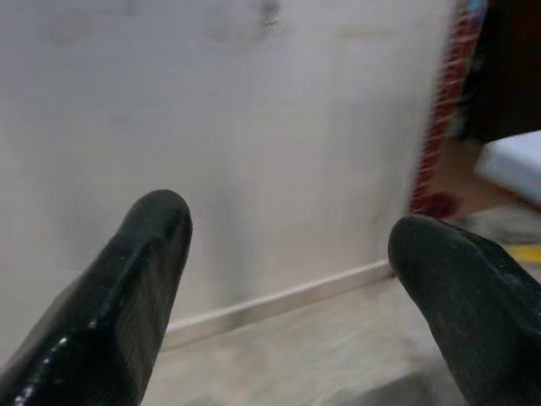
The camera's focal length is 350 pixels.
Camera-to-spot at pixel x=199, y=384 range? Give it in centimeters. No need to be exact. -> 89 centimeters
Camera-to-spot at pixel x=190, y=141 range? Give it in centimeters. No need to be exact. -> 76 centimeters
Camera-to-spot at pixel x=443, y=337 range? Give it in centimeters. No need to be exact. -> 8 centimeters
